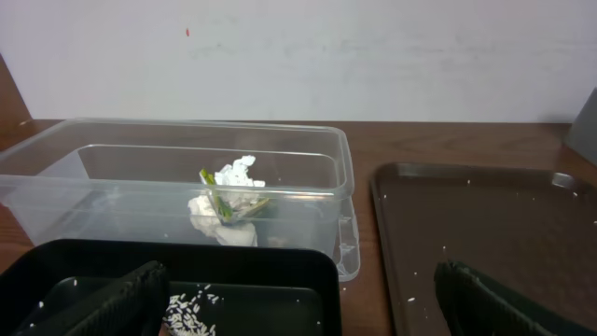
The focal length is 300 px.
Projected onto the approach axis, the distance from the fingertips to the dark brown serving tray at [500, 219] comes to 9.0 inches.
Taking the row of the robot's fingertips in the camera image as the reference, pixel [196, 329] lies below it.
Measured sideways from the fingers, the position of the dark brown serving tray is 9.5 inches right.
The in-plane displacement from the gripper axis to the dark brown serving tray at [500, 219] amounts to 9.5 inches right and 5.7 inches down.
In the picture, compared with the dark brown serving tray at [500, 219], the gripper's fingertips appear lower.
